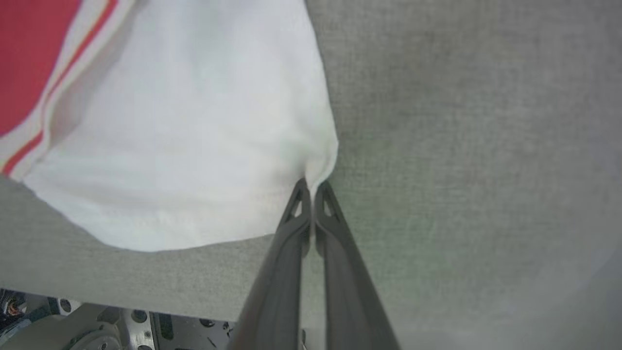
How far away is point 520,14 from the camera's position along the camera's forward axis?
3.54 inches

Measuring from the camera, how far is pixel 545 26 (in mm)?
93

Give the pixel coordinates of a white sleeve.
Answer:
(184, 146)
